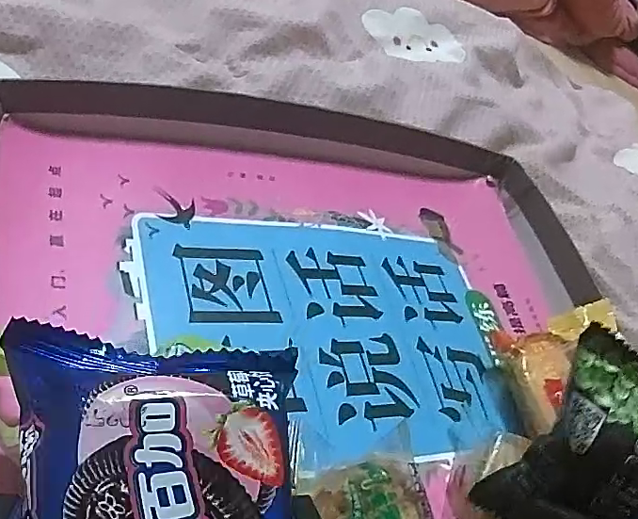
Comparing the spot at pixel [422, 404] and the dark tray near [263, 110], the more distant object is the dark tray near [263, 110].
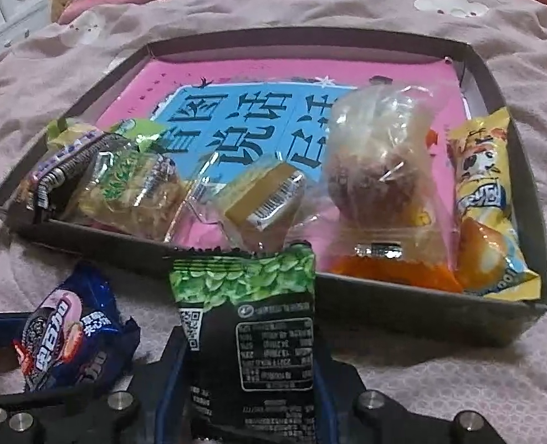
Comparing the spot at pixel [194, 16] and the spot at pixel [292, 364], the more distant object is the spot at pixel [194, 16].
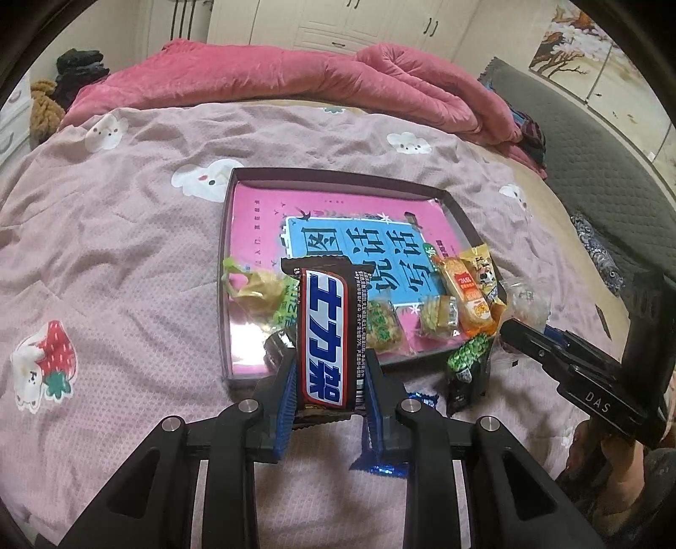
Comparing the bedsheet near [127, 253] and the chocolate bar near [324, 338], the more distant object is the bedsheet.
